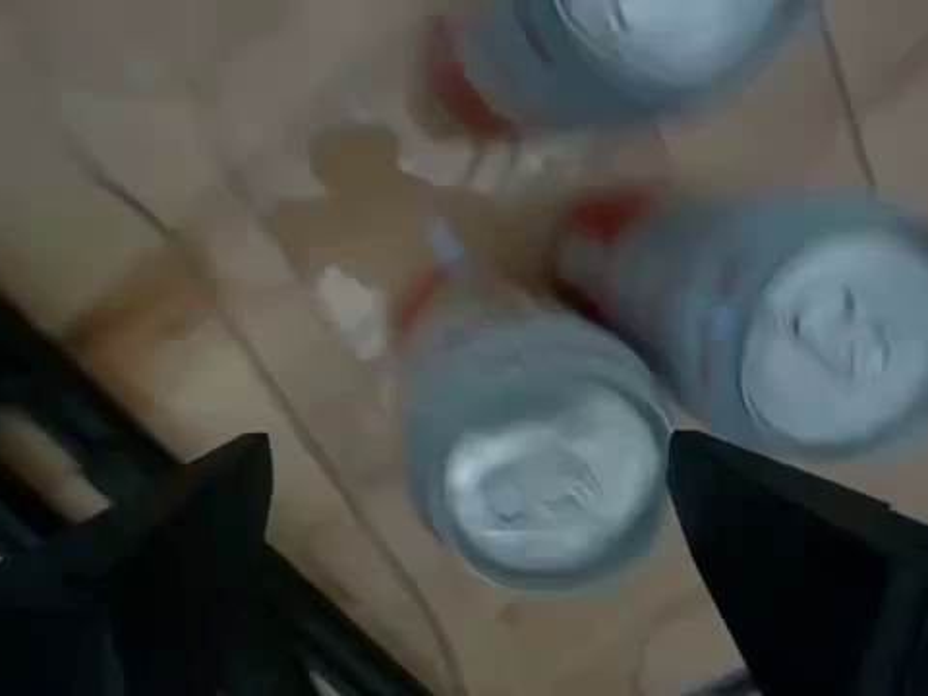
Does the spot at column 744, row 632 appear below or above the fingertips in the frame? In the frame, the spot at column 744, row 632 is below the fingertips.
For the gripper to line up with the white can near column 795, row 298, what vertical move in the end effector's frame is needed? That's 2.3cm up, gripper frame.
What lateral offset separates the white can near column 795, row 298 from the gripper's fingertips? For the white can near column 795, row 298: 6.9cm right.
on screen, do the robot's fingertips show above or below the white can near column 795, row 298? The robot's fingertips appear below the white can near column 795, row 298 in the shot.
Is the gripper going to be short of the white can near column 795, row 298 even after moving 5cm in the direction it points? no
